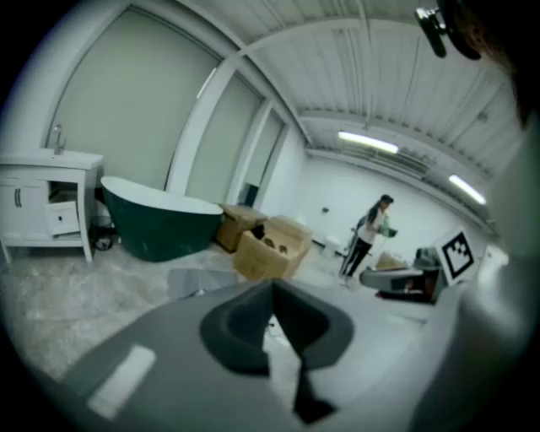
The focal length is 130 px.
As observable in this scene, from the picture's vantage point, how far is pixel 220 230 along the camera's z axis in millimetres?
1610

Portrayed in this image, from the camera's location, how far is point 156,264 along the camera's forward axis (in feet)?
2.898

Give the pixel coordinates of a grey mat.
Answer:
[198, 283]

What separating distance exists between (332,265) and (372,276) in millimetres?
2672

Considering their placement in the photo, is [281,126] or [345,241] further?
[345,241]

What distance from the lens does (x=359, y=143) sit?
2.410 meters

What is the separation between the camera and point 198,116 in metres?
1.176

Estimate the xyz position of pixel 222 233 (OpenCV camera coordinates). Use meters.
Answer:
(-0.619, 0.229, 1.598)

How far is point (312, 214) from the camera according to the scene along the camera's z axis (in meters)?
3.533

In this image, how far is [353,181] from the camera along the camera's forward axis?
9.697ft

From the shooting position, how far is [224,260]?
1398 millimetres

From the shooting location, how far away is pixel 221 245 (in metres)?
1.619

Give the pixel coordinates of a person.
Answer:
(371,233)

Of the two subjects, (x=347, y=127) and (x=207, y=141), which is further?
(x=347, y=127)

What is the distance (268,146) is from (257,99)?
0.928 m

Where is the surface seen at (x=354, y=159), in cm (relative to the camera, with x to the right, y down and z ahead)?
(201.2, -134.7, 253.0)

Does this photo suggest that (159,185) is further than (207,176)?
No

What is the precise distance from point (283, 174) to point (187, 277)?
2.719 m

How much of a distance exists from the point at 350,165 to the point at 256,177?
2562 millimetres
